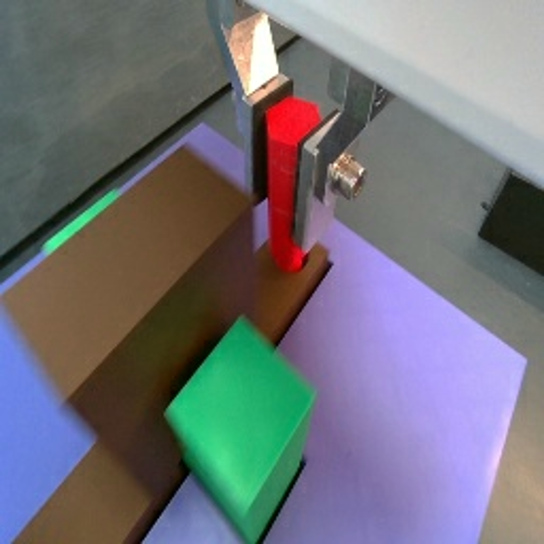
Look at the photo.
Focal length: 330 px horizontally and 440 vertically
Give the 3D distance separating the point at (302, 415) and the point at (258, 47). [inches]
Roughly 4.0 inches.

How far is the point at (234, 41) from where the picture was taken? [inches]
Roughly 4.6 inches.

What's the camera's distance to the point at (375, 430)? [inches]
Roughly 5.6 inches.

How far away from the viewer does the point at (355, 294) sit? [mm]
Roughly 177 millimetres.

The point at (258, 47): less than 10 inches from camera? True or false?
True.

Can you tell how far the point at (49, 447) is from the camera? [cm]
Roughly 13.8 centimetres.

